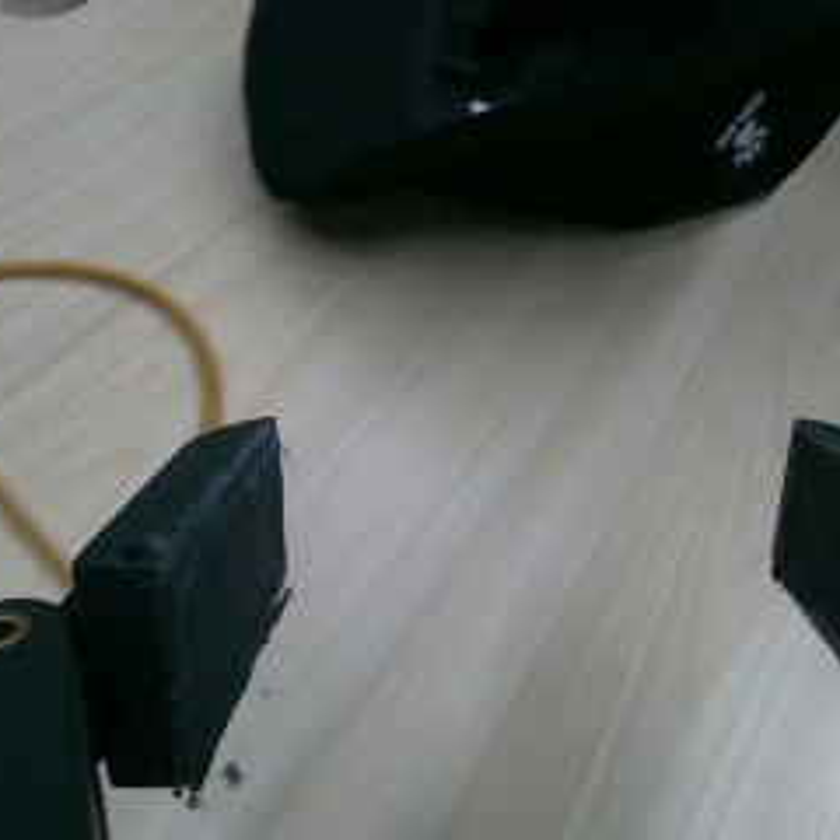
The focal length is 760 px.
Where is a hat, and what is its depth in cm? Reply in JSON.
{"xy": [603, 113], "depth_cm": 25.7}
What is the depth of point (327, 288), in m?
0.273
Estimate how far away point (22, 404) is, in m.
0.235
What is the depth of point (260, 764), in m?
0.172
